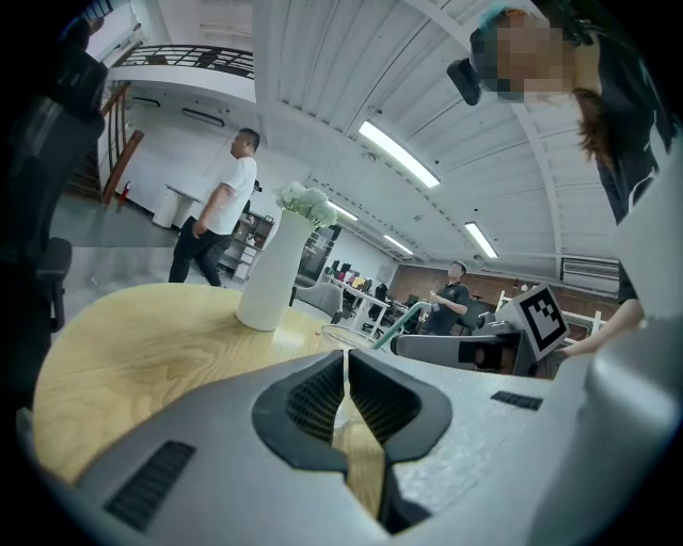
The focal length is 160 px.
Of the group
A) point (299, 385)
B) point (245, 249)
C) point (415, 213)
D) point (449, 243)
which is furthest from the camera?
point (449, 243)

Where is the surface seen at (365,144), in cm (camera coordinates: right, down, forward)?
(36.9, -203.5, 218.5)

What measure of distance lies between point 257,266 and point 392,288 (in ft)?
19.704

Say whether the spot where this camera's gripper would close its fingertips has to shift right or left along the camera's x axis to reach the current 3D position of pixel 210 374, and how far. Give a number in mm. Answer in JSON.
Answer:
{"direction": "left", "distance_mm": 158}

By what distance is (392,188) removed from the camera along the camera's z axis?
116.68 inches

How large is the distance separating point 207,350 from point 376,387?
0.221 m

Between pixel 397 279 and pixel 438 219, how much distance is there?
3224mm

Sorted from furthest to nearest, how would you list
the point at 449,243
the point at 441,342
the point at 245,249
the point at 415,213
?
the point at 449,243, the point at 415,213, the point at 245,249, the point at 441,342

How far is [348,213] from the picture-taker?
13.455 ft

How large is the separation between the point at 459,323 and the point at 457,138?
3.958 meters

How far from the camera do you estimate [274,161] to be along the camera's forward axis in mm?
2945

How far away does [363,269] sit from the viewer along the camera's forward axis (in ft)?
16.190

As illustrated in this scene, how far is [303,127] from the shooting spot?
7.192ft

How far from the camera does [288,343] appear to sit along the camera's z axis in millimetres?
294

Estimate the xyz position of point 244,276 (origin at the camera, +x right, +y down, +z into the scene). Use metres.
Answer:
(-1.776, 0.107, 2.672)

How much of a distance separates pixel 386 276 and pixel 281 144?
15.293 feet

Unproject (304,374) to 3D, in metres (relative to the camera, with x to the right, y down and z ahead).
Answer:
(-0.020, 0.054, 0.074)

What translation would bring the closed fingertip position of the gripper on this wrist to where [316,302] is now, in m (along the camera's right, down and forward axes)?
(-0.257, 0.248, 1.399)

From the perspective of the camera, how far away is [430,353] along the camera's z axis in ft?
0.461

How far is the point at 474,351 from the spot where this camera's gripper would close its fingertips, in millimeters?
122

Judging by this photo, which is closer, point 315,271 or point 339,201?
point 339,201

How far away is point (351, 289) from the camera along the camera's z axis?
3.308 m

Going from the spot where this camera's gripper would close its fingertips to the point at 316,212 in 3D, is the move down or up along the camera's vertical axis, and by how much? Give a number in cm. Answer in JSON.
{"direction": "up", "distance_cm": 16.8}

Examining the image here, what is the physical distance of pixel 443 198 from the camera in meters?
2.541

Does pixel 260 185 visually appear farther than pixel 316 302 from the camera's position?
Yes

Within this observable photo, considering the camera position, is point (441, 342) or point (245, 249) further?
point (245, 249)

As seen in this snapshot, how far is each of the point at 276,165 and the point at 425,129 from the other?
290.6cm
